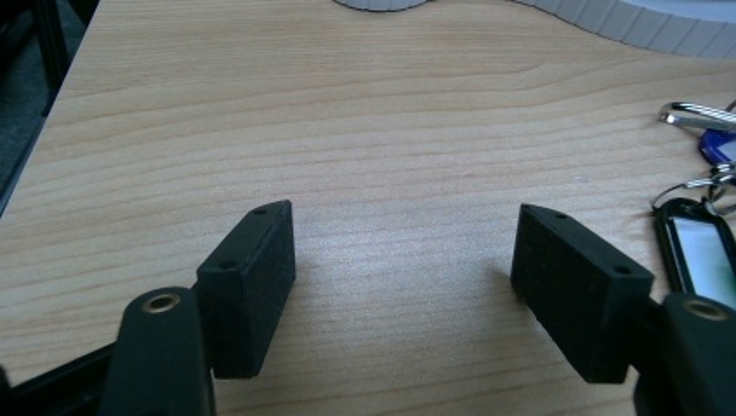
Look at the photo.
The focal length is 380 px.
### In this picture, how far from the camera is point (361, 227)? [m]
It's about 0.115 m away.

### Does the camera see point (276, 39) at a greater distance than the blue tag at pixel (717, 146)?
Yep.

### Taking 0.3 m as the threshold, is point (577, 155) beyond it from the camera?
Nope.

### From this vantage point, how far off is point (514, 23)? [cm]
Its depth is about 16.6 cm.

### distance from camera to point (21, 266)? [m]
Roughly 0.107 m.

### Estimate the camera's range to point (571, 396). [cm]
About 9.3 cm from the camera.

